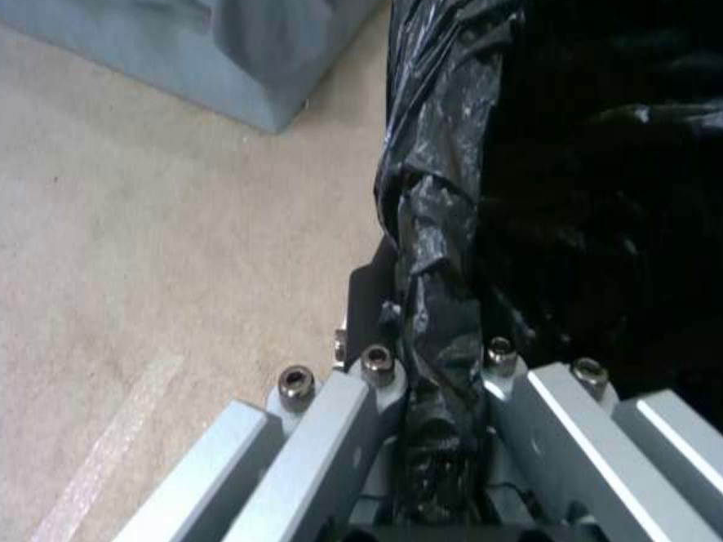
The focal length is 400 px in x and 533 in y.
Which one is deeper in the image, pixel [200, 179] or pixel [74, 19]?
pixel [74, 19]
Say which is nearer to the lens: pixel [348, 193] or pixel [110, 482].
pixel [110, 482]
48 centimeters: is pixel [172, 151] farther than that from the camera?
Yes.
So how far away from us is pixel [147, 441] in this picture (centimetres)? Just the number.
47.1
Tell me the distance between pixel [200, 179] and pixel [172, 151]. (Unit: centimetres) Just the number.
9.6
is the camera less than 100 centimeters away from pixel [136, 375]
Yes.
